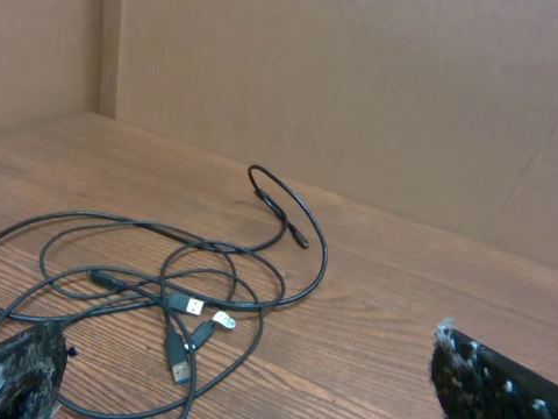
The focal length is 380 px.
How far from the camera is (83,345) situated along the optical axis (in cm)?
27.4

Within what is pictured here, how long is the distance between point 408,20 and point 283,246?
0.345 m

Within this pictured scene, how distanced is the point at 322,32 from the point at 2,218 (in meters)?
0.474

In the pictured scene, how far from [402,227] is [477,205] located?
116mm

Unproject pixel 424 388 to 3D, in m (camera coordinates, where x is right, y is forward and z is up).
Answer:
(0.122, 0.323, -0.150)

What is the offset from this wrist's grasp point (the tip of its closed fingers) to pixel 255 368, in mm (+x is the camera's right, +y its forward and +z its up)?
(-12, 202, -91)

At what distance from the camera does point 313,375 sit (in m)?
0.305

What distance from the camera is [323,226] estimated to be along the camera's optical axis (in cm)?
52.8

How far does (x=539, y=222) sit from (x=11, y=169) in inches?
29.03

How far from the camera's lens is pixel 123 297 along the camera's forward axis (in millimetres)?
322

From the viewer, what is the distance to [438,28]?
509 millimetres

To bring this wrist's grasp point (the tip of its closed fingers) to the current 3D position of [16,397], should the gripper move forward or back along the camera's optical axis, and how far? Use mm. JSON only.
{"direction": "back", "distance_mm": 20}

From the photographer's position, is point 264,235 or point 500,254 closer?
point 264,235

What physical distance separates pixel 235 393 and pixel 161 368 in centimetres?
5.8

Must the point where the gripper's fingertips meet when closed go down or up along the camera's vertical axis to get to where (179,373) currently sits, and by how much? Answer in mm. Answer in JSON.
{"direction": "down", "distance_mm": 85}

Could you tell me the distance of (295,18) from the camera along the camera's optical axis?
0.552m

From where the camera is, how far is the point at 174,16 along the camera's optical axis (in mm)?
603

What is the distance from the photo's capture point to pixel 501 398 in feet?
0.239

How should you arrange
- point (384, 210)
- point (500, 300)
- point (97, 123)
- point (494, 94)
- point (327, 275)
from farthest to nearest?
1. point (97, 123)
2. point (384, 210)
3. point (494, 94)
4. point (500, 300)
5. point (327, 275)

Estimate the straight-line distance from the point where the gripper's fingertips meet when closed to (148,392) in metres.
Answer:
0.205

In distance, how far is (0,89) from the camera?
533mm

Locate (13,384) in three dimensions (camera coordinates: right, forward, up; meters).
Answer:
(-0.054, 0.072, -0.035)

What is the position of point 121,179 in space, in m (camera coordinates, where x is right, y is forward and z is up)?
(-0.218, 0.507, 0.041)

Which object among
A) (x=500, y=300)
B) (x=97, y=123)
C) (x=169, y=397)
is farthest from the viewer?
(x=97, y=123)

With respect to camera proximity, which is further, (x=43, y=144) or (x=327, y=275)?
(x=43, y=144)

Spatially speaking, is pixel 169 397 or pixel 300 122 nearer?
pixel 169 397

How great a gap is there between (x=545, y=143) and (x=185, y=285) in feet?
1.663
